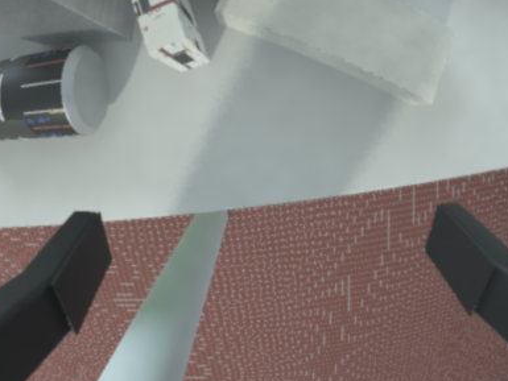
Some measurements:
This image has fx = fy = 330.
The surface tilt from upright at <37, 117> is 57 degrees.
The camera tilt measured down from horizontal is 76 degrees.
